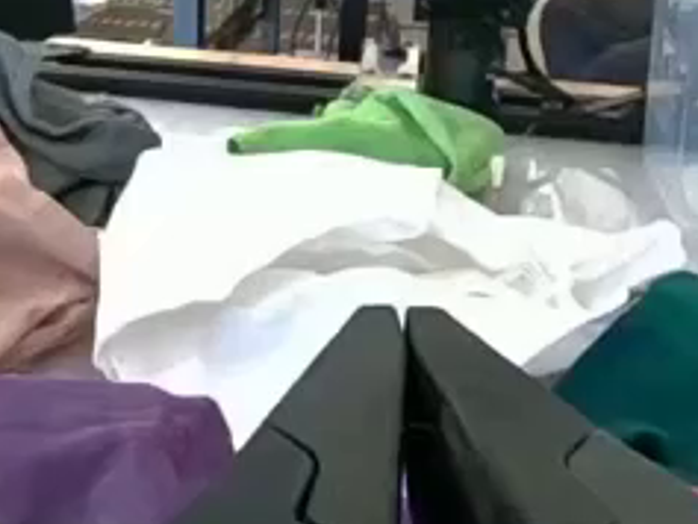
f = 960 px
**The spot at (528, 493): less than 14 cm from camera?
1: No
2: Yes**
2

**Find the distance between the spot at (89, 178) and the camera.
1: 84.0 cm
2: 52.9 cm
3: 33.3 cm
4: 133.4 cm**
2

**Give the depth of the spot at (157, 69) relative to the camera.
1: 9.4 cm
2: 40.2 cm
3: 83.2 cm
4: 19.4 cm**
3

